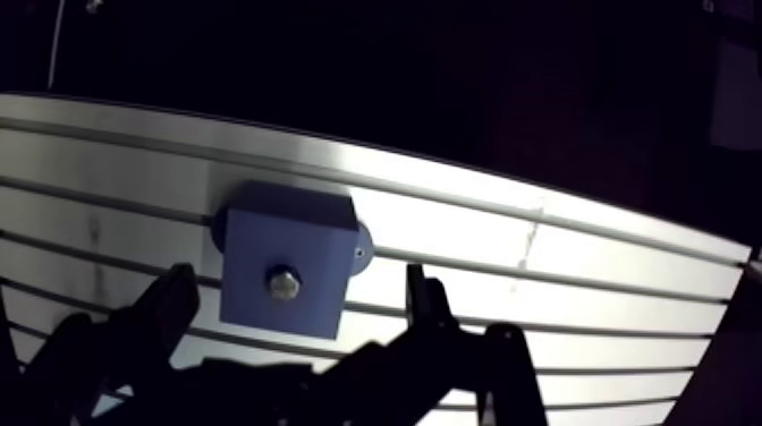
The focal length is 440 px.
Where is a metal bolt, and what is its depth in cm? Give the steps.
Position in the image: (284, 283)
Edge pixels: (269, 286), (299, 286)
Apparent size = 299 - 269 = 30 px
True size ~ 1.7 cm
Depth = focal length * true size / apparent size = 440 * 1.7 / 30 = 24.9 cm
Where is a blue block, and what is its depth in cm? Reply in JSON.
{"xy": [291, 223], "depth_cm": 23.7}
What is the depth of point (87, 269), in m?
0.303
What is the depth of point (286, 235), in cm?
23.8
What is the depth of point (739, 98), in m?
0.794
